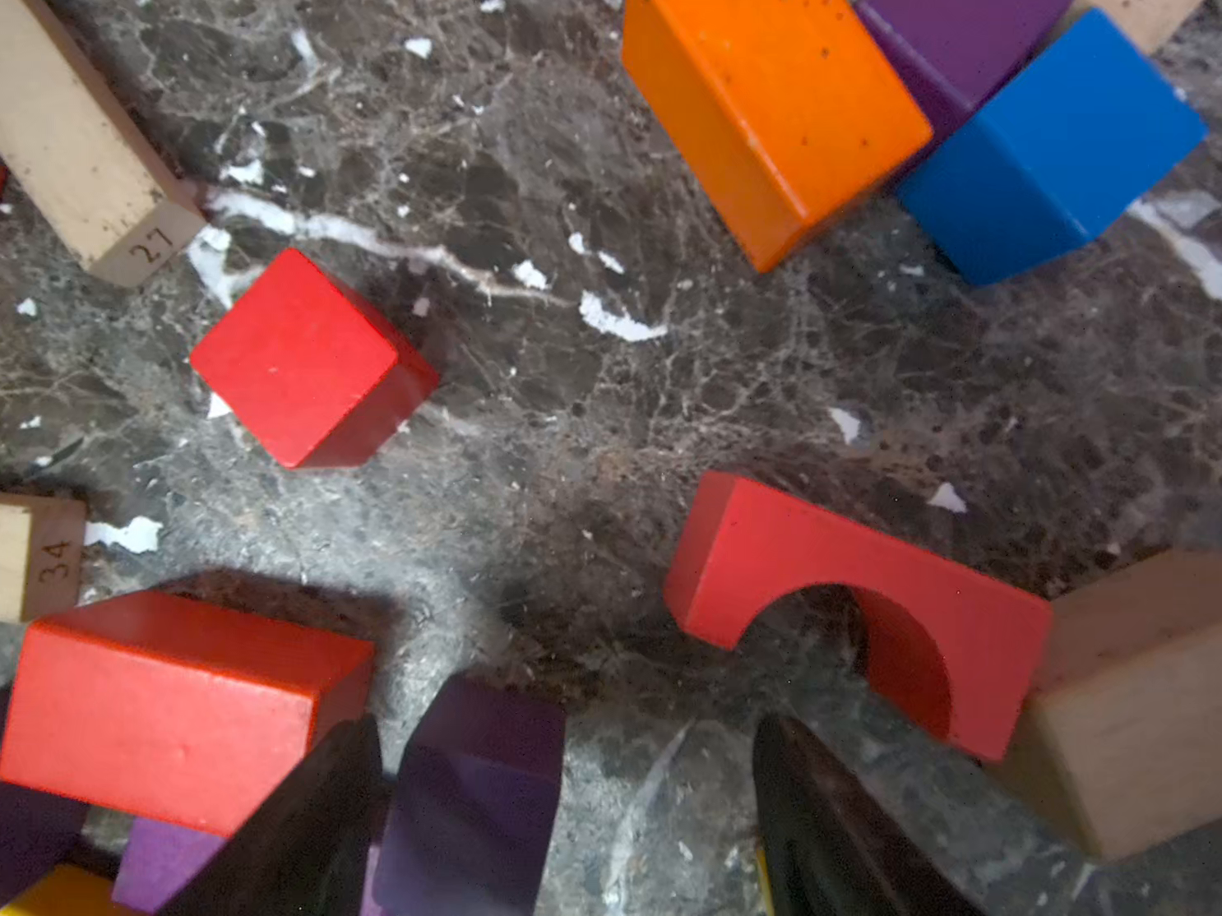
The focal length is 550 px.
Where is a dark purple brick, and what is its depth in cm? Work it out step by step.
Position in the image: (477, 790)
Edges: (394, 788), (554, 823)
Size in the image = sqrt((554 - 394)**2 + (823 - 788)**2) = 164 px
True size ~ 3.0 cm
Depth = focal length * true size / size in the image = 550 * 3.0 / 164 = 10.1 cm
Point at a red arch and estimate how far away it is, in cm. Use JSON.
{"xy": [959, 630], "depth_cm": 10.0}
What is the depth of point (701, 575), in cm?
10.3
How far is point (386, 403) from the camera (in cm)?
11.6
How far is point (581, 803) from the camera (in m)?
0.13
